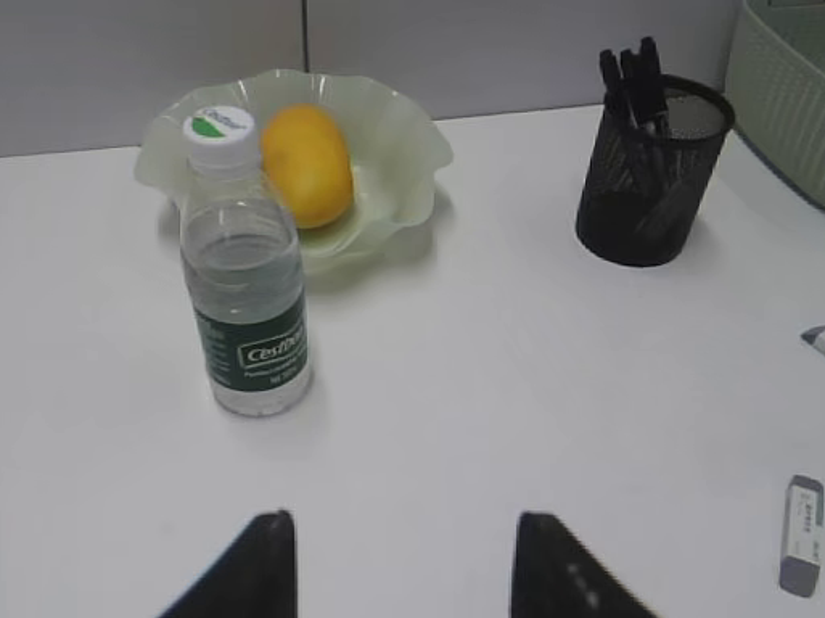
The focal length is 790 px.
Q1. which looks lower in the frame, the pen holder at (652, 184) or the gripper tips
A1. the gripper tips

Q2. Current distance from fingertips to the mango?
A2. 16.7 in

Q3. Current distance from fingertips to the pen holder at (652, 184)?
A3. 16.4 in

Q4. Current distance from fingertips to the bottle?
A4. 9.7 in

